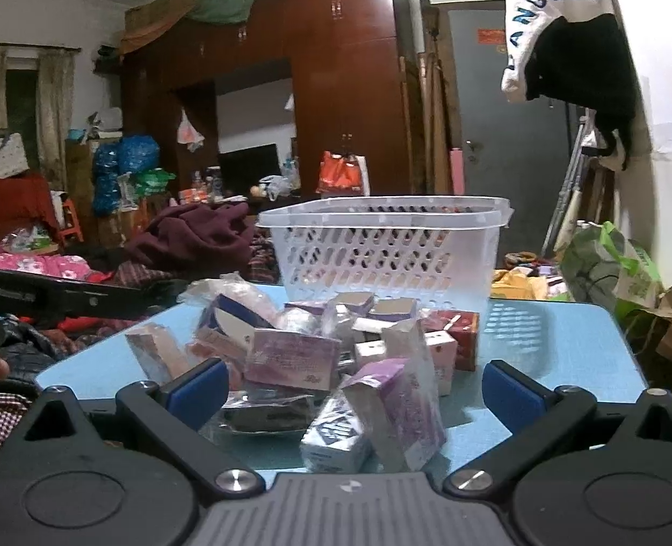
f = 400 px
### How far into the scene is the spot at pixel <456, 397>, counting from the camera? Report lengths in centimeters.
29.5 cm.

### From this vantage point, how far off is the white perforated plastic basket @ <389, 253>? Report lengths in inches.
16.1 in.

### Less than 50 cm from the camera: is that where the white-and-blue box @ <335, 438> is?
Yes.

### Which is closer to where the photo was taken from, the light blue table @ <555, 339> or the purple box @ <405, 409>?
The purple box.

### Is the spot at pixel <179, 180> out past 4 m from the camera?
No.

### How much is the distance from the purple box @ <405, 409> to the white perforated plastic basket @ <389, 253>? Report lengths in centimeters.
21.8 cm.

